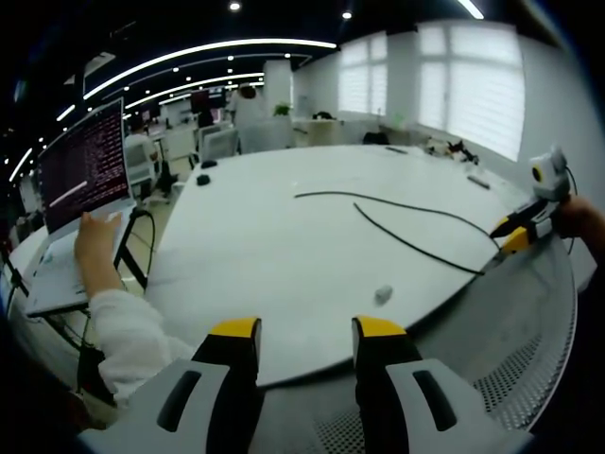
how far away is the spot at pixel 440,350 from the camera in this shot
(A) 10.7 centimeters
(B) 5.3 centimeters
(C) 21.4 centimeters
(C) 21.4 centimeters
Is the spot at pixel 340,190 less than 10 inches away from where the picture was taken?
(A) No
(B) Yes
(A) No
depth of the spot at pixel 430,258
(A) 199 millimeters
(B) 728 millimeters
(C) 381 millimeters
(C) 381 millimeters
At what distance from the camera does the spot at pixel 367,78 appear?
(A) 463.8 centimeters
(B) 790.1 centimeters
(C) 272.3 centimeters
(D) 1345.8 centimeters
(C) 272.3 centimeters
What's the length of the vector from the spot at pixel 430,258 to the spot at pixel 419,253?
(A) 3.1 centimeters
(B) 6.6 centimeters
(A) 3.1 centimeters
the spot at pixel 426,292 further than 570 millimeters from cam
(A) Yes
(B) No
(B) No
